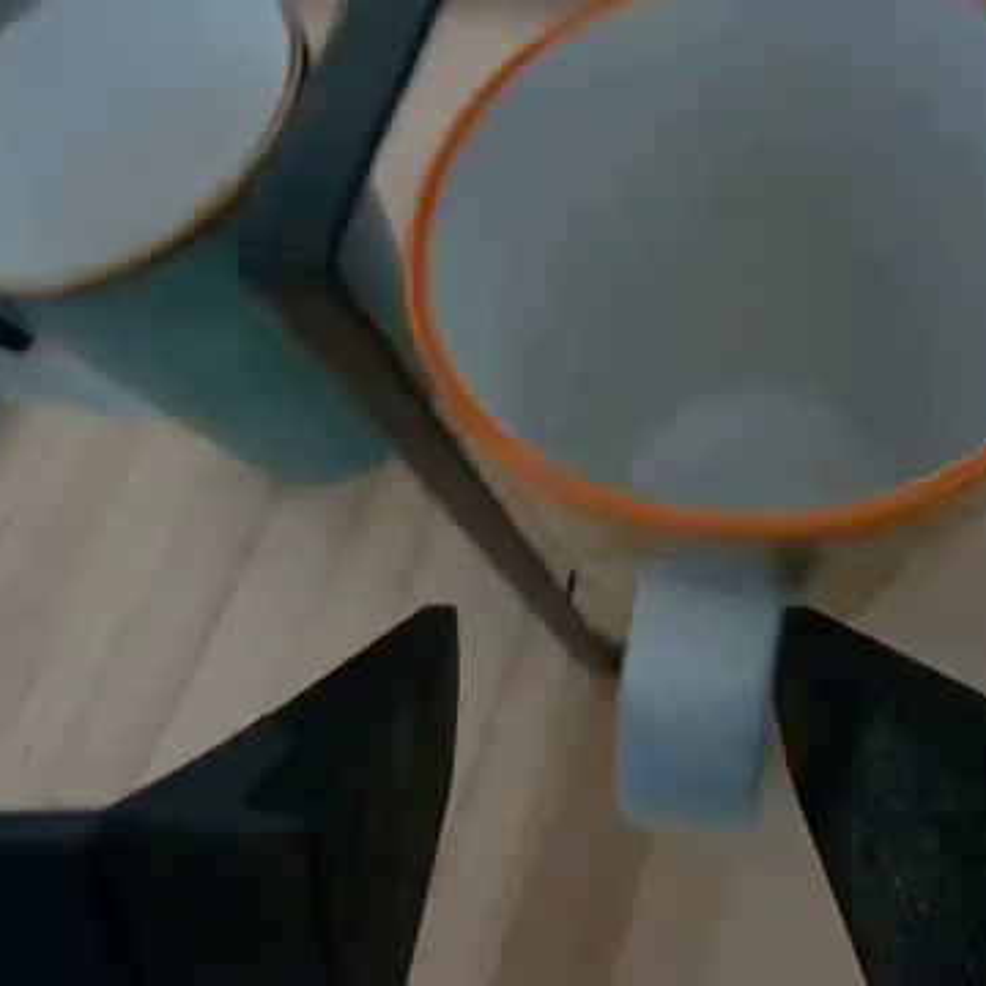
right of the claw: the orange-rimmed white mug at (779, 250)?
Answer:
Yes
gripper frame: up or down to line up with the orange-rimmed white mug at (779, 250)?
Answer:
Go up.
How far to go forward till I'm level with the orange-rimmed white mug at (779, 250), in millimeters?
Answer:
Something like 38 millimeters.
